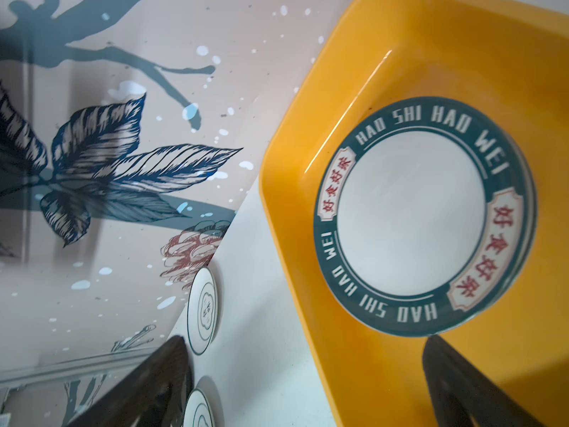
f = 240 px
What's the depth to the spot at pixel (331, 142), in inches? 12.4in.
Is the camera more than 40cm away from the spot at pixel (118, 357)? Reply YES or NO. YES.
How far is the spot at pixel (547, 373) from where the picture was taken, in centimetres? 13.7cm.
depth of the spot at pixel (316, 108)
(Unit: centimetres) 29.2cm.
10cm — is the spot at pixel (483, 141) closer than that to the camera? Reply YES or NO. NO.
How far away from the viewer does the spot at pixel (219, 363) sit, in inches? 19.6in.
